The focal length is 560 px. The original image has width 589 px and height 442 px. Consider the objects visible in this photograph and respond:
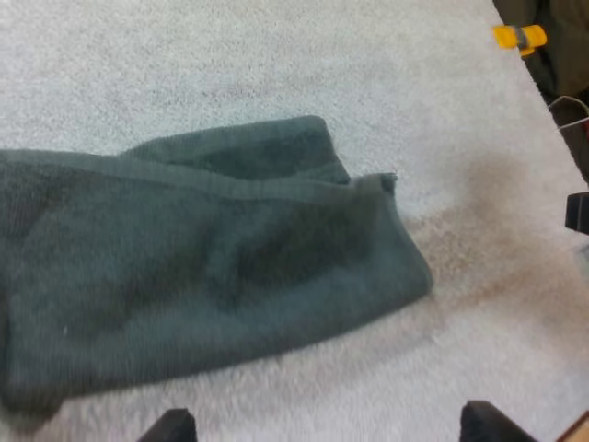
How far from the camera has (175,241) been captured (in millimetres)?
285

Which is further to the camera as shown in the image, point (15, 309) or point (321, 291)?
point (321, 291)

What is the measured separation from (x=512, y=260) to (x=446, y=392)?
5.22 inches

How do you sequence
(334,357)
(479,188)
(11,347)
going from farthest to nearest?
(479,188) → (334,357) → (11,347)

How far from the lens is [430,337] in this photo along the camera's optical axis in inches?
14.31

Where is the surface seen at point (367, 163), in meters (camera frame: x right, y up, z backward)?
(0.042, 0.046, -0.385)

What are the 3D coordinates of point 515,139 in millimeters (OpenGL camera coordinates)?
(183, 80, -496)

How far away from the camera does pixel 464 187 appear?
43.4 cm

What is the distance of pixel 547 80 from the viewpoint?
85.8 centimetres

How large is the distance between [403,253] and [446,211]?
64 millimetres

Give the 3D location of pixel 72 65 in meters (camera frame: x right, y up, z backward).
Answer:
(-0.117, 0.082, -0.282)

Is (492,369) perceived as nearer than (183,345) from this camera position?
No

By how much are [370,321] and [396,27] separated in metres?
0.255

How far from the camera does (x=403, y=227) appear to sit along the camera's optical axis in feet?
1.248

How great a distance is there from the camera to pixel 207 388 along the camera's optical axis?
0.895ft

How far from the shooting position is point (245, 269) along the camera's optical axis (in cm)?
30.3

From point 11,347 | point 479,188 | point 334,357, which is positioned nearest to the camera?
point 11,347

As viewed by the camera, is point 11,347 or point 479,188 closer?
point 11,347

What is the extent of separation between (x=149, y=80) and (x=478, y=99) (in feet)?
0.977

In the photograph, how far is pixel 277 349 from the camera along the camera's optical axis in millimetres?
300

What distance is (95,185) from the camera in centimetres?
26.9

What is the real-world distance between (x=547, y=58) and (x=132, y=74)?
72.9 cm

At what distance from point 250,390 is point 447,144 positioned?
258 millimetres
